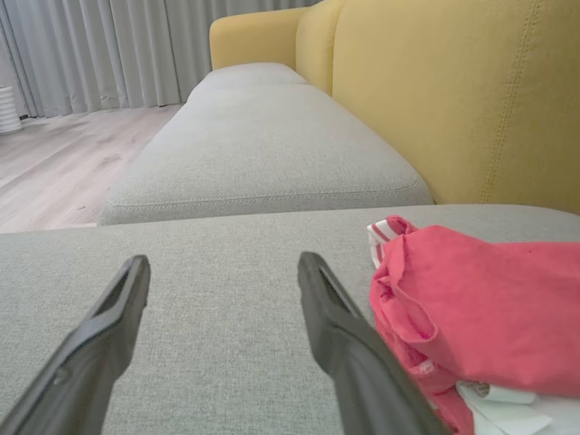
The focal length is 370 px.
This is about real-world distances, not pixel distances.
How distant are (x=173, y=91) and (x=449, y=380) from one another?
12.242 feet

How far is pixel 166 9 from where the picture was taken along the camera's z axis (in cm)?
317.8

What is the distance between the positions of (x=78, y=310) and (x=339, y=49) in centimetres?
136.2

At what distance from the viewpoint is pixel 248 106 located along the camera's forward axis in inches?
41.00

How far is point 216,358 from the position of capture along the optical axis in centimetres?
21.7

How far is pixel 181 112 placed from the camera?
1145 millimetres

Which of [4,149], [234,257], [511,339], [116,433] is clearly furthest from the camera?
[4,149]

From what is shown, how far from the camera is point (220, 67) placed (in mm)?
2663

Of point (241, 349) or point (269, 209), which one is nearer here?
point (241, 349)

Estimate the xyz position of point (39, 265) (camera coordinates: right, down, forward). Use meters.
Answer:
(-0.237, 0.045, 0.310)

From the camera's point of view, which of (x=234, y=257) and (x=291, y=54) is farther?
(x=291, y=54)

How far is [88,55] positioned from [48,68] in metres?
0.44

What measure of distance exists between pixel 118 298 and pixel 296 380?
5.86 inches

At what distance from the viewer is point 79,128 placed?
109.07 inches

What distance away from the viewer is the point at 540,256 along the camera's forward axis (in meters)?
0.28

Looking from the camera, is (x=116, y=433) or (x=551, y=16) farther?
(x=551, y=16)

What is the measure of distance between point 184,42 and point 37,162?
193.3 cm

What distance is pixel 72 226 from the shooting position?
120.5cm

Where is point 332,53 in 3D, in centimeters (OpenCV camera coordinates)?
(16.0, -65.1, 154.2)

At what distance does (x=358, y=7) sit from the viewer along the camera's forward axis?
1.18m

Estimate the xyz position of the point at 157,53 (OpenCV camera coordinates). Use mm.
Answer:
(-1223, -1532, 3301)

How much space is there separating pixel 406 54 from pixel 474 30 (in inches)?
9.22

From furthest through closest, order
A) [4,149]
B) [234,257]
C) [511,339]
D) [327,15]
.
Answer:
[4,149]
[327,15]
[234,257]
[511,339]
